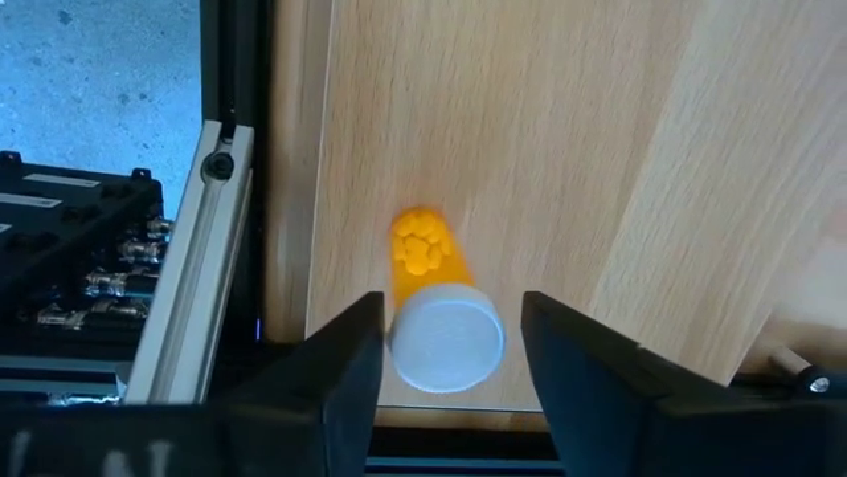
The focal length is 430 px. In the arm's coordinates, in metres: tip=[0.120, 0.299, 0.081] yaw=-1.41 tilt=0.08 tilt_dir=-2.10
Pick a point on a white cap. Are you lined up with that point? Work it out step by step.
White cap: pixel (447, 339)
Spot straight below the gripper: (462, 308)
Gap right in the picture ≈ -0.005 m
Gap up in the picture ≈ 0.000 m
Picture right, in the arm's axes = (cos(yaw), sin(yaw)) = (cos(-1.41), sin(-1.41)) = (0.160, -0.987)
Picture up, in the arm's axes = (-sin(yaw), cos(yaw)) = (0.987, 0.160)
Move = gap right × picture right + gap up × picture up = -0.005 × (0.160, -0.987) + 0.000 × (0.987, 0.160) = (-0.001, 0.005) m
Target = tip + move = (0.120, 0.299) + (-0.001, 0.005) = (0.119, 0.304) m
Length of the move = √((-0.001)² + 0.005²) = 0.005 m
Lined up (within 0.02 m)? 0.005 < 0.02, so yes
